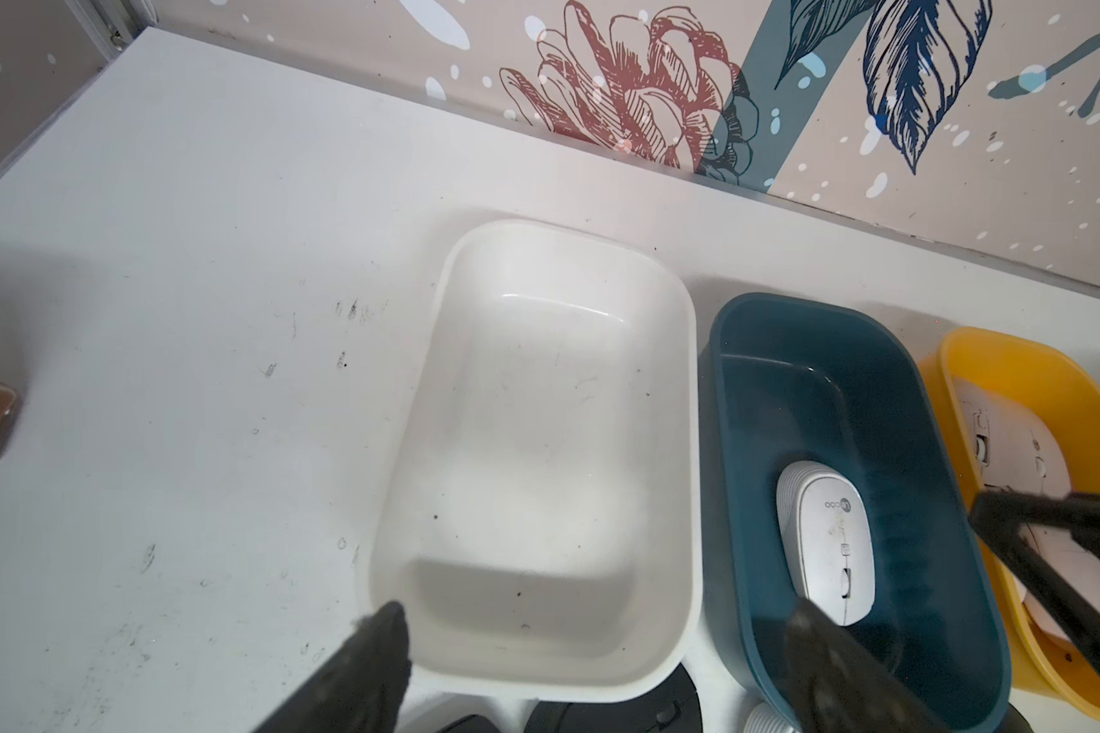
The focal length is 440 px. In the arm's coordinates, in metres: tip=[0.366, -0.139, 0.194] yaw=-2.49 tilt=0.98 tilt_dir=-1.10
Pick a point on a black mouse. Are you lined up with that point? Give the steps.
Black mouse: pixel (647, 732)
Going straight down, the gripper lands at: (514, 621)
Gap right in the picture: about 0.068 m
Gap up in the picture: about -0.047 m
Picture right, in the arm's axes = (cos(yaw), sin(yaw)) = (cos(-2.49), sin(-2.49)) = (-0.795, -0.606)
Picture up, in the arm's axes = (-sin(yaw), cos(yaw)) = (0.606, -0.795)
Move = gap right * picture right + gap up * picture up = 0.068 * (-0.795, -0.606) + (-0.047) * (0.606, -0.795) = (-0.083, -0.004) m
Target = tip + move = (0.366, -0.139) + (-0.083, -0.004) = (0.283, -0.143) m
Distance to move = sqrt((-0.083)^2 + (-0.004)^2) = 0.083 m
Lined up (within 0.02 m)? 0.083 >= 0.02, so no
